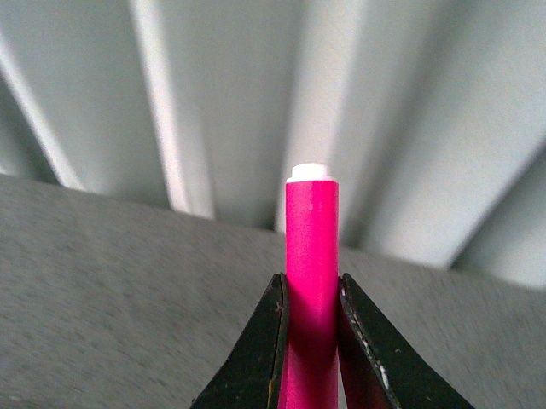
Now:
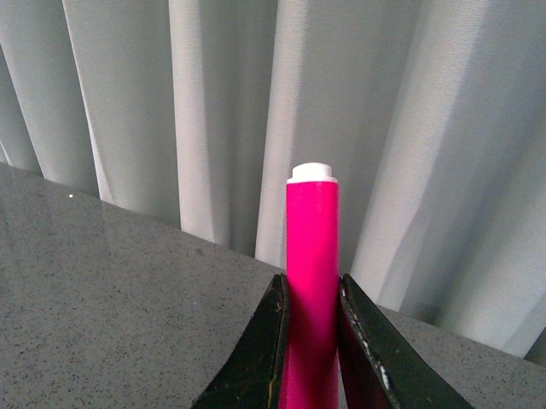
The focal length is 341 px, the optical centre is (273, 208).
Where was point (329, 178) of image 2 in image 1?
moved
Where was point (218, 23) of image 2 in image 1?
out of view
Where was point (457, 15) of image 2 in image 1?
out of view
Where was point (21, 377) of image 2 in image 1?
out of view
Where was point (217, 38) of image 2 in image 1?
out of view
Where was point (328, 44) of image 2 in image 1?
out of view
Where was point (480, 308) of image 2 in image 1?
hidden
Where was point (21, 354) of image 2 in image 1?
out of view
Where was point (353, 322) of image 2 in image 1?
on the gripper
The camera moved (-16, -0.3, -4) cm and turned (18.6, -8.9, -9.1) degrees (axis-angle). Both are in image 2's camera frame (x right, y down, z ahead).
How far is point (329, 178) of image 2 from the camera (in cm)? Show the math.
Match in image 1: it moved, so can't triangulate
Estimated depth ≈ 9.1 cm
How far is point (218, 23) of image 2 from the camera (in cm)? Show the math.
Match in image 1: out of view, so can't triangulate
Estimated depth ≈ 33.7 cm
